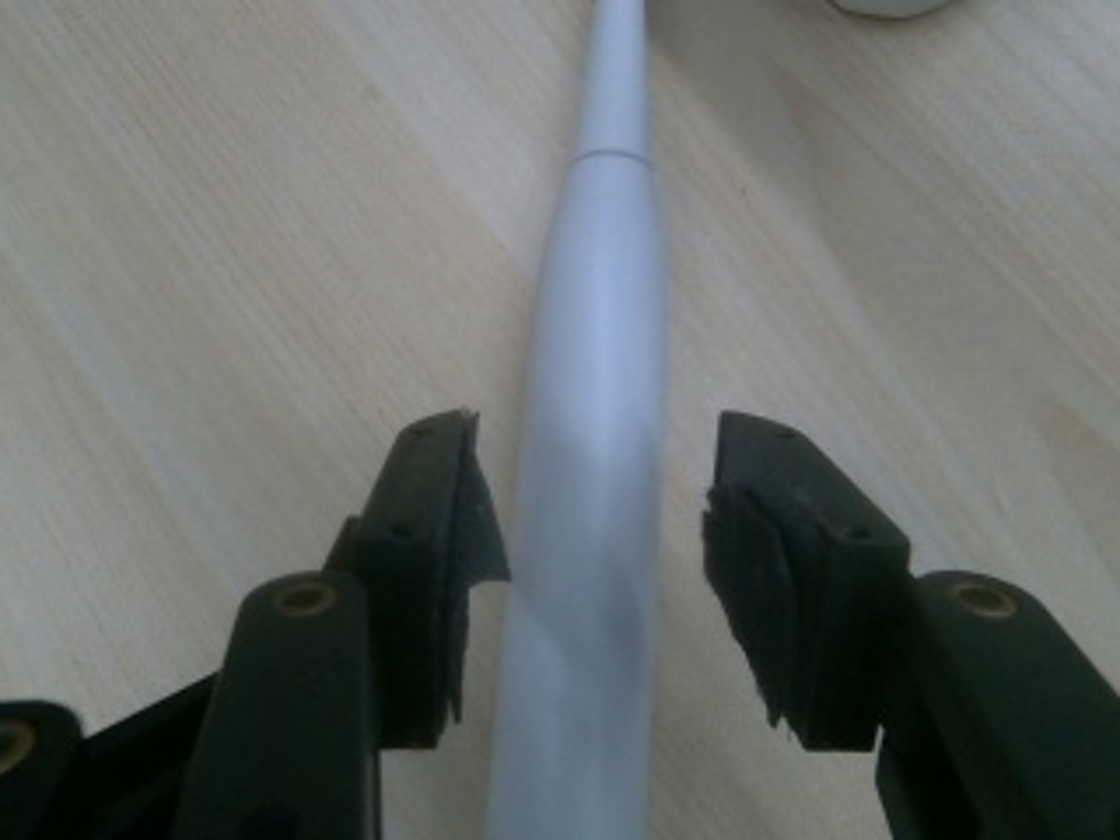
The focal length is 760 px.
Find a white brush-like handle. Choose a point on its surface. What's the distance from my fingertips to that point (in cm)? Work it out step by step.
Where the fingertips would meet: at (583, 464), depth: about 11.2 cm
White brush-like handle: at (568, 796), depth: about 9.5 cm
Forward = object depth - fingertip depth = 9.5 - 11.2 = -1.7 cm
Right of the fingertips: about -0.3 cm
Down from the fingertips: about 4.1 cm
Distance = sqrt(forward^2 + right^2 + down^2) = sqrt((-1.7)^2 + (-0.3)^2 + 4.1^2) = 4.4 cm
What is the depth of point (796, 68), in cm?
16.0
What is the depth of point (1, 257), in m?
0.154
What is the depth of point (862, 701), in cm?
7.2
